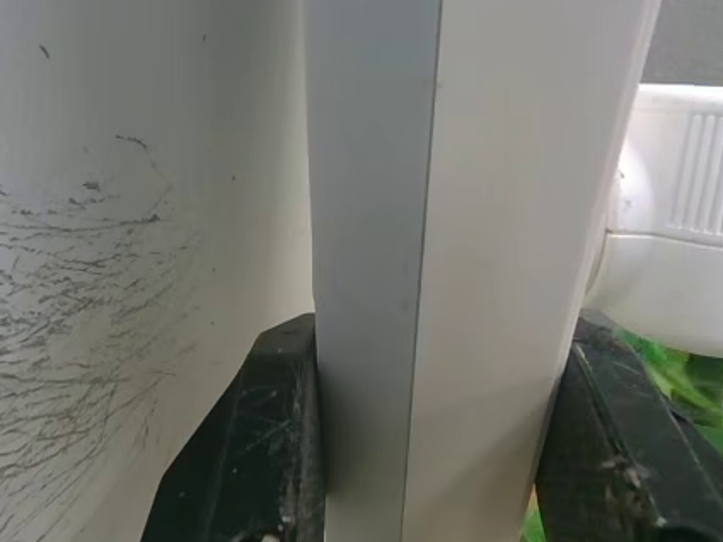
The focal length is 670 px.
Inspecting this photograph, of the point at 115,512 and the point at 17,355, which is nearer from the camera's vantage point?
the point at 17,355

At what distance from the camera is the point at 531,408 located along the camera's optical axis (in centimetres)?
7.4

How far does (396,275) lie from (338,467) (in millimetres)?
29

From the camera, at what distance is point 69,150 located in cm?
8.4

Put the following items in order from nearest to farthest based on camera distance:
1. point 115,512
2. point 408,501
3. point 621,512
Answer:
point 621,512, point 408,501, point 115,512

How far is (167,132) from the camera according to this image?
3.87 inches

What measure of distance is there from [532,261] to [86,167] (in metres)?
0.058

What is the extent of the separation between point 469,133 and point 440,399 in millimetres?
29

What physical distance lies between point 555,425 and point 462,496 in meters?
0.015

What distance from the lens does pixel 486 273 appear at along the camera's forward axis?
0.215 feet

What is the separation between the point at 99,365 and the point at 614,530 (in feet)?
0.252

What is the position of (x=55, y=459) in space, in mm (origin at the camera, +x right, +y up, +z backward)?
(-46, -29, -102)

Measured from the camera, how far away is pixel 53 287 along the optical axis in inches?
3.52

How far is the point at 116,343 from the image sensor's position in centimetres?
10.5

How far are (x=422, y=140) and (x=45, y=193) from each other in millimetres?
50

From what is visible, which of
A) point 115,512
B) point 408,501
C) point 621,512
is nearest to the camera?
point 621,512

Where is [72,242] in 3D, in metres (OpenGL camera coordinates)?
(-0.038, 0.004, -0.090)

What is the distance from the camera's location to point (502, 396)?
7.3cm

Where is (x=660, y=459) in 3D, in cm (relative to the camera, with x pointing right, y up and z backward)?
(2.7, -1.7, -6.1)

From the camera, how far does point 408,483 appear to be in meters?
0.080

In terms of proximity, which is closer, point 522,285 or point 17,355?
point 522,285

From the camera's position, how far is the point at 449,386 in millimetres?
72

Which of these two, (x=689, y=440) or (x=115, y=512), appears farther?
(x=115, y=512)
